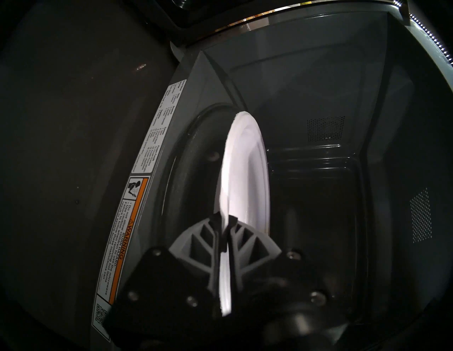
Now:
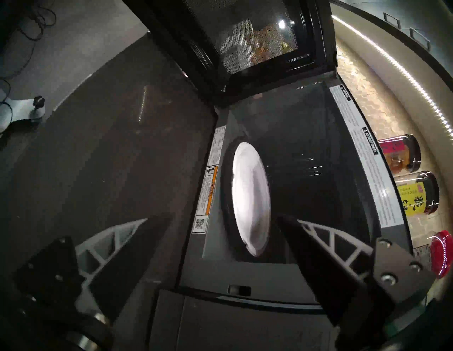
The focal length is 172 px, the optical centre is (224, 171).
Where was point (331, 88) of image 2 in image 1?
[411, 29]
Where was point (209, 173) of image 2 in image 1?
[131, 195]
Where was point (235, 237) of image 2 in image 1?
hidden
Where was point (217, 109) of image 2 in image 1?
[178, 49]
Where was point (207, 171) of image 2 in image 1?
[128, 188]
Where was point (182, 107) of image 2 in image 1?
[79, 44]
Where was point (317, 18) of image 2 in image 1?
out of view
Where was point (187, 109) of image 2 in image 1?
[94, 46]
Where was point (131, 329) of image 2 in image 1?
out of view
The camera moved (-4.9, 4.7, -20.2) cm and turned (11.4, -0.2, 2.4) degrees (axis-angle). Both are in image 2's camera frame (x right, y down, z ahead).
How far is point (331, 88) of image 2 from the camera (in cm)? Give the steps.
Same point in image 1: (411, 29)
Lens distortion: too large to triangulate
Estimated depth ≈ 30.9 cm
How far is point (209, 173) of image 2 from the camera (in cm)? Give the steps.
Same point in image 1: (131, 195)
Lens distortion: small
With the camera's turn undone = (131, 195) rotated by (-11.4, 0.2, -2.4) degrees = (129, 235)
Disparity in x = 129 - 209 = -80 px
Pixels from centre = 129 - 224 = -95 px
Depth = (focal length · move right - pixels from centre · move ahead) / disparity = (172 · (-4.9) - (-95) · (-20.2)) / (-80) = (-842.8 - 1919) / (-80) = -2761.8 / (-80) = 34.5 cm
